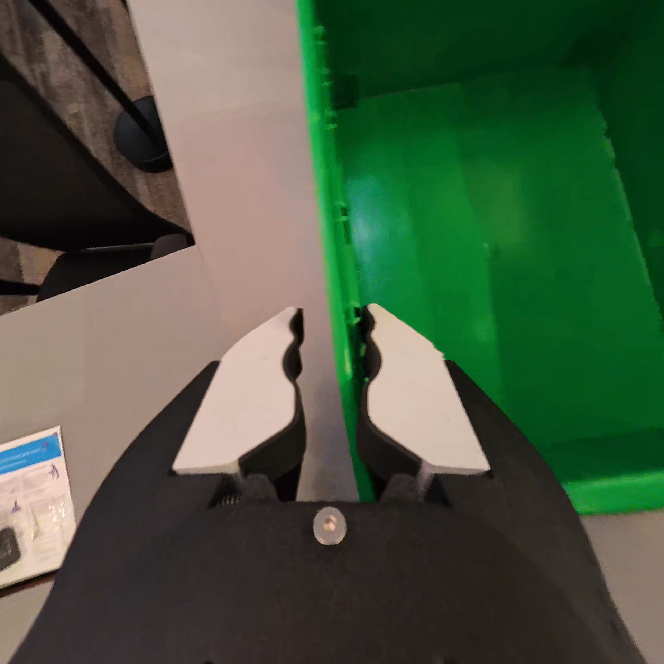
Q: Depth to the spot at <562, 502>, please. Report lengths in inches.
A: 2.2 in.
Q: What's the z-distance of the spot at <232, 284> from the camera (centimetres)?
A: 20.6 cm.
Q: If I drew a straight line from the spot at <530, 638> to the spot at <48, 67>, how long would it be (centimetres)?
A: 275.4 cm.
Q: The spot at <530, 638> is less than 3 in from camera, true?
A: Yes.
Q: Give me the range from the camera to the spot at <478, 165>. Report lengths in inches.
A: 7.5 in.
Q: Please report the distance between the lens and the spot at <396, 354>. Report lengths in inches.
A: 3.7 in.
